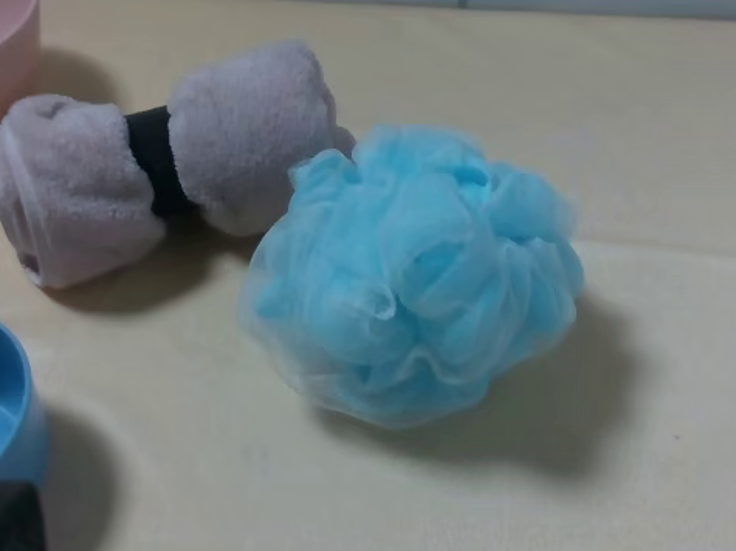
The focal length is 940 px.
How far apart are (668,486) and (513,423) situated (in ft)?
0.239

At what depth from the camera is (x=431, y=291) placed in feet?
1.175

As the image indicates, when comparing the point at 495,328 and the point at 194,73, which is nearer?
the point at 495,328

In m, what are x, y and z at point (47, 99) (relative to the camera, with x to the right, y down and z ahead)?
(-0.161, -0.088, 0.482)

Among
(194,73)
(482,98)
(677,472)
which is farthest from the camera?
(482,98)

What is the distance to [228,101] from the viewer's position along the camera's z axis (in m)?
0.469

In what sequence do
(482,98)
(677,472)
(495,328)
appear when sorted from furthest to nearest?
(482,98), (677,472), (495,328)

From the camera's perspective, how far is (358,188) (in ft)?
1.303

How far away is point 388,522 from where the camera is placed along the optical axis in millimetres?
406

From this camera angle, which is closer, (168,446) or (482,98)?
(168,446)

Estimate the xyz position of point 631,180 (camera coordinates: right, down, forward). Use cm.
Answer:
(15.4, -5.6, 55.5)

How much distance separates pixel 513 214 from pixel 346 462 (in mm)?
136

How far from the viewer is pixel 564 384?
45.5 cm

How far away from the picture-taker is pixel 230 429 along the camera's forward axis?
1.444 ft

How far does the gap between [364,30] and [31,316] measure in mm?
309

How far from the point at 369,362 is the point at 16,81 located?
309mm

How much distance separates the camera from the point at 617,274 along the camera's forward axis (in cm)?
50.4

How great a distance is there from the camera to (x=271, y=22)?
2.187 ft

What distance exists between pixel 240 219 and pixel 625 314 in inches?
8.03

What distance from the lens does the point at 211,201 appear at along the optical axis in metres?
0.477

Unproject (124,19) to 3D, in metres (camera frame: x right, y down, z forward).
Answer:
(-0.170, -0.179, 0.670)

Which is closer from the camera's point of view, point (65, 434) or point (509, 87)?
point (65, 434)

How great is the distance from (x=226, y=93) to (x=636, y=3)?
0.338m
